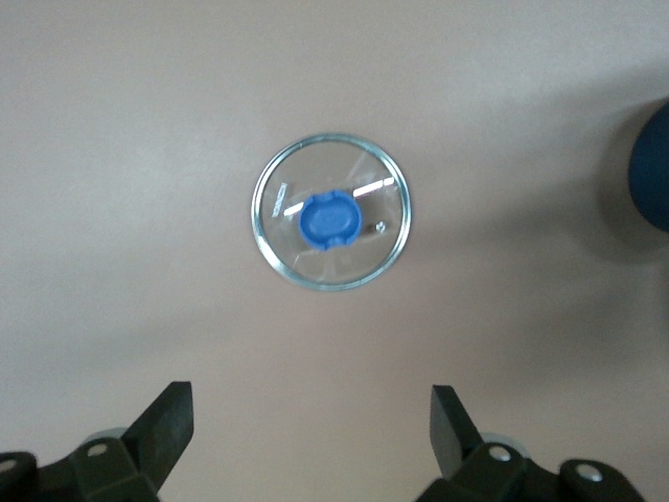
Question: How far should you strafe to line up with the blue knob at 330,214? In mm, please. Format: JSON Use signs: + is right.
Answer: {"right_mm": 3}

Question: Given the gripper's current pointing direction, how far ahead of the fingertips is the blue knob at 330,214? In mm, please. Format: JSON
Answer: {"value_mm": 240}

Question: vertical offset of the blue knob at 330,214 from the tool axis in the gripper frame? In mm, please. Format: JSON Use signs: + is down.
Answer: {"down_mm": -81}

